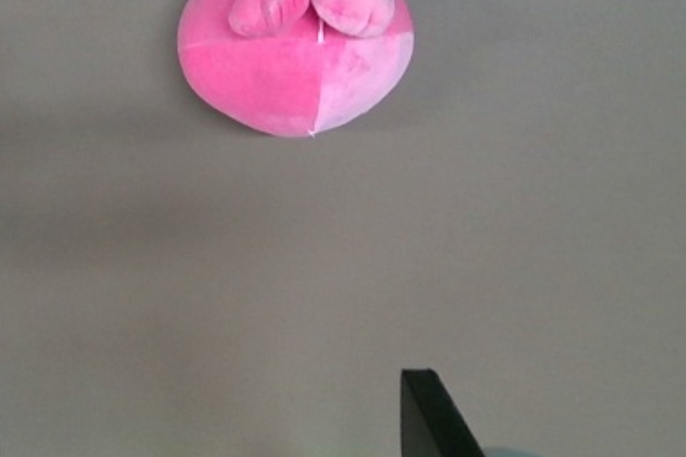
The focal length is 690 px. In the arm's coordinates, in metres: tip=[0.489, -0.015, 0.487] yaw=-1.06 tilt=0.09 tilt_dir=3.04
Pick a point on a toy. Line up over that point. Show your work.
Toy: at (299, 45)
Where the gripper would land: (250, 117)
Error right in the picture ~ 0.036 m
Error up in the picture ~ 0.060 m
Picture right, in the arm's axes = (cos(yaw), sin(yaw)) = (cos(-1.06), sin(-1.06)) = (0.489, -0.872)
Picture up, in the arm's axes = (-sin(yaw), cos(yaw)) = (0.872, 0.489)
Move = error right * picture right + error up * picture up = 0.036 * (0.489, -0.872) + 0.060 * (0.872, 0.489) = (0.070, -0.002) m
Goal = tip + move = (0.489, -0.015) + (0.070, -0.002) = (0.559, -0.017) m
Length of the move = sqrt(0.070**2 + (-0.002)**2) = 0.070 m
Lined up before moving (within 0.02 m)? 0.070 >= 0.02, so no
